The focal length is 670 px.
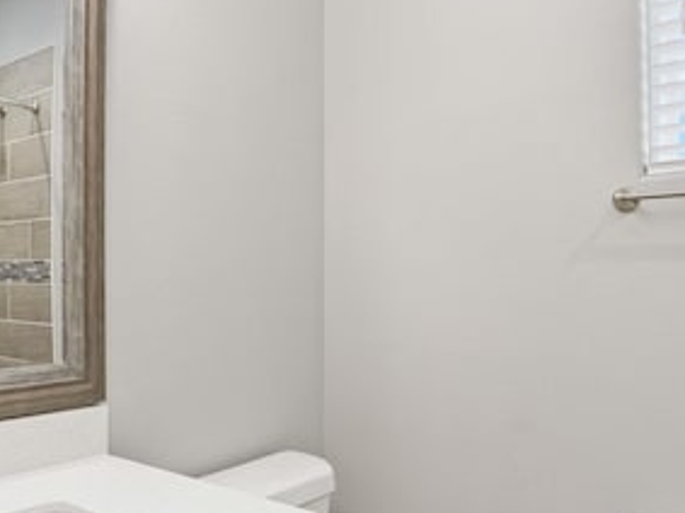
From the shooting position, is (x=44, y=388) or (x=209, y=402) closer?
(x=44, y=388)

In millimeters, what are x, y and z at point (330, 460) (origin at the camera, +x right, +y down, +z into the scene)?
(-39, 582, 1867)

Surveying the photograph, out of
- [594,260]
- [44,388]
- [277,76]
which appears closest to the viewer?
[44,388]

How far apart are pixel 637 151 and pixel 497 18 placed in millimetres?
463

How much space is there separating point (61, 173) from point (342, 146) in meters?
0.84

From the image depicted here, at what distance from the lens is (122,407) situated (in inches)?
52.9

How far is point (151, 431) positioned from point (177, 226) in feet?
1.49

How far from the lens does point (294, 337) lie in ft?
5.90

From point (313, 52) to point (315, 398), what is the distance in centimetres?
97

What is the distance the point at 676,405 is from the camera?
1.37m

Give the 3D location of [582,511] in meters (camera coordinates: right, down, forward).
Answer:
(0.52, 0.56, 1.46)

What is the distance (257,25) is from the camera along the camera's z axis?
1.71 m

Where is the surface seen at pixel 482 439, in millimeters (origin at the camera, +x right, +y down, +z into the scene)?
(334, 443, 1612)

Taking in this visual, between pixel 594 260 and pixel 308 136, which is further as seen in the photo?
pixel 308 136

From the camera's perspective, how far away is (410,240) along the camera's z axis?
1.75 meters

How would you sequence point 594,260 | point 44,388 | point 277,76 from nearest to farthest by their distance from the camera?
point 44,388 < point 594,260 < point 277,76

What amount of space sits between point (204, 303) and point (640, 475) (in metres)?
1.01

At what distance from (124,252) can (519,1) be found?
106 cm

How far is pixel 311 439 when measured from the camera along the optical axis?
1.84m

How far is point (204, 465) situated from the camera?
151cm

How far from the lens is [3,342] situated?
1160mm

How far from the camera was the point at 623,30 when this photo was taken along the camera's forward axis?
4.82 ft

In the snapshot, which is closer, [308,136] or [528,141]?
[528,141]
